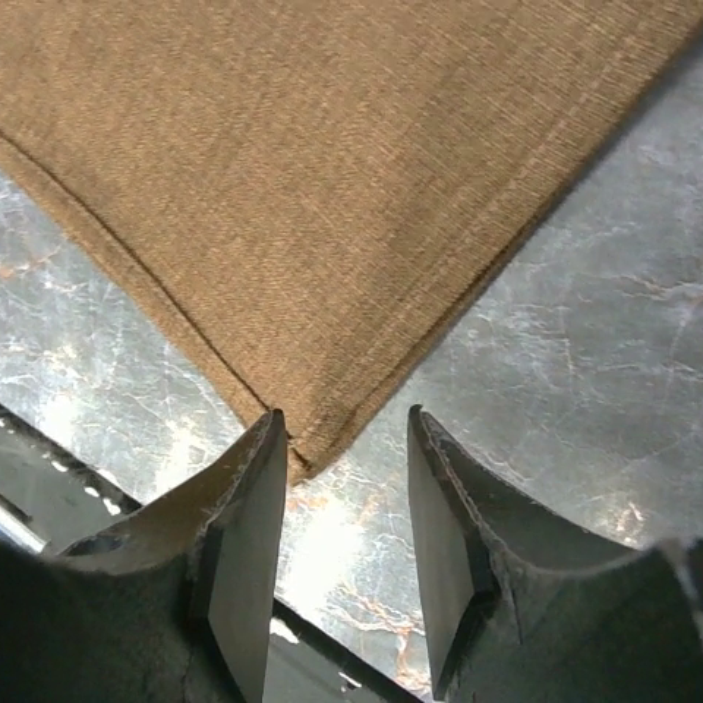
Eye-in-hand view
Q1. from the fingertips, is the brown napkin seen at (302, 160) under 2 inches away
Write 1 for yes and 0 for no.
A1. 0

